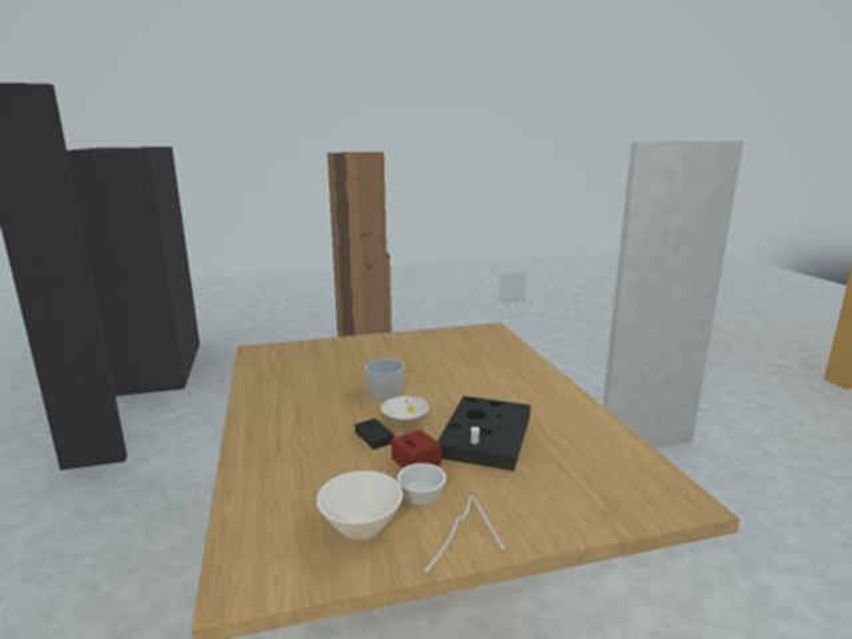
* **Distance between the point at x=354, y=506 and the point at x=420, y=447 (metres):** 0.165
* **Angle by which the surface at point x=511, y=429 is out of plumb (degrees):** 90
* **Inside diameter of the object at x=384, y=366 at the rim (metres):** 0.085
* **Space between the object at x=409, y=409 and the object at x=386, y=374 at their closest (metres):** 0.038
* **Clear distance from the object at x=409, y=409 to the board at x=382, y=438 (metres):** 0.018
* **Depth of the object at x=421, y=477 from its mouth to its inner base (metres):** 0.027
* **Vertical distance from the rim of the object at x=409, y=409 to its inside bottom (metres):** 0.028
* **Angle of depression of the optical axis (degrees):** 19
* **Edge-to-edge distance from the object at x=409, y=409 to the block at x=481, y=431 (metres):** 0.053
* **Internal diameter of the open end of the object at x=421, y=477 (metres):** 0.073
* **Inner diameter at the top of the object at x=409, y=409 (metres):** 0.098
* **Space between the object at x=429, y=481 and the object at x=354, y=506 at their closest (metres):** 0.030
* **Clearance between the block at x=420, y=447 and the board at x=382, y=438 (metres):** 0.044
